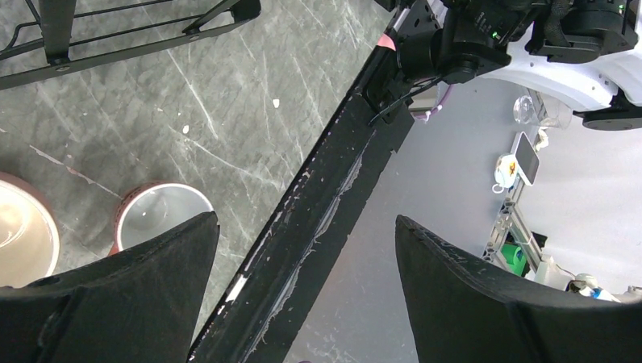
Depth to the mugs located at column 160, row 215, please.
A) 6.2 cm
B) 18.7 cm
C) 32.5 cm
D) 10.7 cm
C)
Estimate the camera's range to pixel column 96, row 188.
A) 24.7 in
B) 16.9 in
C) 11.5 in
C)
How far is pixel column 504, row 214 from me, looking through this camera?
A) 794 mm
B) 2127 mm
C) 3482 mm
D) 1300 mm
A)
